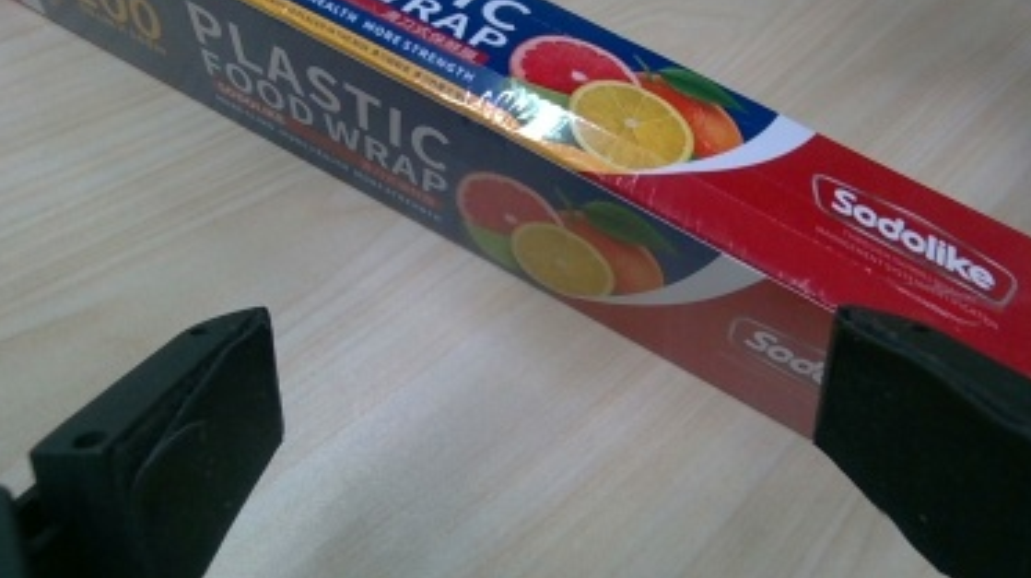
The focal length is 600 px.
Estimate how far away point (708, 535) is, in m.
0.154
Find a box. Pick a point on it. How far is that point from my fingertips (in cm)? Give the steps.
Where the fingertips would meet: pixel (540, 333), depth ~ 11.4 cm
Box: pixel (642, 192), depth ~ 13.8 cm
Ahead = object depth - fingertip depth = 13.8 - 11.4 = 2.4 cm
Right of the fingertips ~ 2.6 cm
Down from the fingertips ~ -3.1 cm
Straight-line distance = sqrt(ahead**2 + right**2 + down**2) = sqrt(2.4**2 + 2.6**2 + (-3.1)**2) = 4.7 cm
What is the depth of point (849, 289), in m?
0.133
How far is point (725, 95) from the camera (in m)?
0.158
